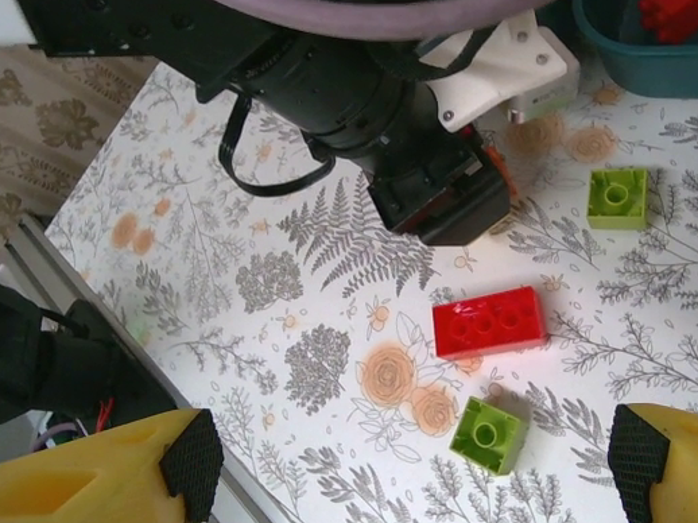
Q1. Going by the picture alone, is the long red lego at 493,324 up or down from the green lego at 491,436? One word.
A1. Up

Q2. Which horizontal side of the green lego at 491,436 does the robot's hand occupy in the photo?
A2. Left

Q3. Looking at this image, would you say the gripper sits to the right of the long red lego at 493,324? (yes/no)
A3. No

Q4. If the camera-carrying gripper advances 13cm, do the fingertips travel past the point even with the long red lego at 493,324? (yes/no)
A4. No

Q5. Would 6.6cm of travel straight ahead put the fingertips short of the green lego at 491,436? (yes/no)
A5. Yes

